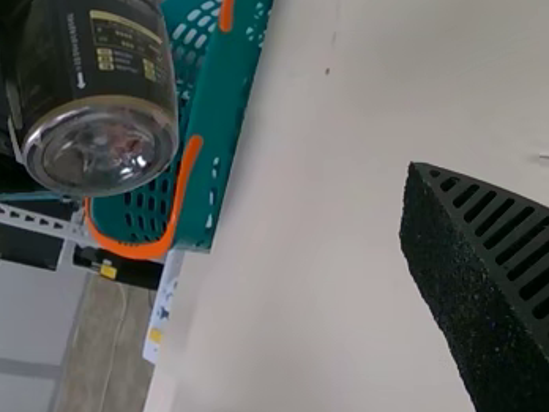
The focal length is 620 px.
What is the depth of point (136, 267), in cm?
152.3
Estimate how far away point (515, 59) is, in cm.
43.3
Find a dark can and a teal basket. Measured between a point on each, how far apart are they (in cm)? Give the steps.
Dark can: pixel (87, 67), depth: about 23.4 cm
Teal basket: pixel (224, 10), depth: about 69.1 cm
Gap across the image: about 16.1 cm
Depth gap = 69.1 - 23.4 = 45.7 cm
Straight-line distance = sqrt(gap across the image^2 + depth gap^2) = sqrt(16.1^2 + 45.7^2) = 48.5 cm
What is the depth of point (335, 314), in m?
0.509
